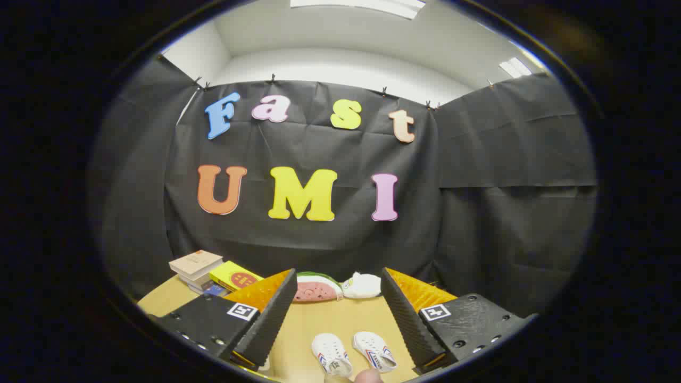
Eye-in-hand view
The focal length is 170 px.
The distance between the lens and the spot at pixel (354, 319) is four hundred sixty-seven millimetres.
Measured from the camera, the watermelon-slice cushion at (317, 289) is five hundred seventy-six millimetres away.
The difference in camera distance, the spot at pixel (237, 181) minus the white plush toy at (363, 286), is two hundred fourteen millimetres.
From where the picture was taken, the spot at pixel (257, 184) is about eight hundred fifty-nine millimetres away.
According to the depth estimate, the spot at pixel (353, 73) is one thousand fifty-seven millimetres from the camera.
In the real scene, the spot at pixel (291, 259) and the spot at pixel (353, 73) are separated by one thousand five hundred ninety-seven millimetres, point to point.
